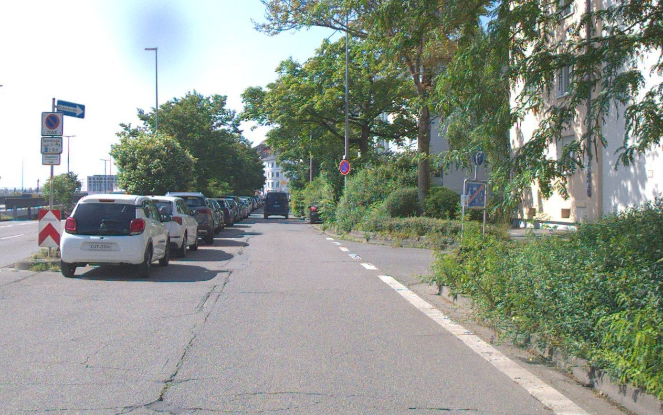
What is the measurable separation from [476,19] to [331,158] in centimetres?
2373

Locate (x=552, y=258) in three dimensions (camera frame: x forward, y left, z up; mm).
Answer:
(8019, -2258, -495)

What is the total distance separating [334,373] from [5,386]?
2.73 m

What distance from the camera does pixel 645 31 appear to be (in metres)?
8.24

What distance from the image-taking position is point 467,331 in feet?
29.5

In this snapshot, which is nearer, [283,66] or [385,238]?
[385,238]

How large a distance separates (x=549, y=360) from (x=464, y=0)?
5596mm

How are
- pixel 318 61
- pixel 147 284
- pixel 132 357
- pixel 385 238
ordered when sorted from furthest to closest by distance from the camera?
pixel 318 61
pixel 385 238
pixel 147 284
pixel 132 357

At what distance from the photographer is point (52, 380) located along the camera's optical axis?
6.38 m

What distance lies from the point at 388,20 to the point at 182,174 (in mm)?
23061

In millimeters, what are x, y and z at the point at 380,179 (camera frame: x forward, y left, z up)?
(31117, -1979, 1089)

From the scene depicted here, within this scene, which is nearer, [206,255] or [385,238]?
[206,255]

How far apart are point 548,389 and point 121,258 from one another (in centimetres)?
946

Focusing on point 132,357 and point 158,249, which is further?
point 158,249

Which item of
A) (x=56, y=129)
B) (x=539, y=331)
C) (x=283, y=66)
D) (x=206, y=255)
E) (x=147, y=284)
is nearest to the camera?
(x=539, y=331)

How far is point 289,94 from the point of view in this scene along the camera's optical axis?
35672mm

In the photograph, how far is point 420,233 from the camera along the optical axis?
83.0ft

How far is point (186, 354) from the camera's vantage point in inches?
293

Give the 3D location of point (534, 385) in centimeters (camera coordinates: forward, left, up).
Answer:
(646, -167, -139)

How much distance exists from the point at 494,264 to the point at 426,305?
143cm

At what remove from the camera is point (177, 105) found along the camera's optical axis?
49.7 metres

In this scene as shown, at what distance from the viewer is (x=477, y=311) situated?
1023 cm

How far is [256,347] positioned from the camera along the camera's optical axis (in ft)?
25.9
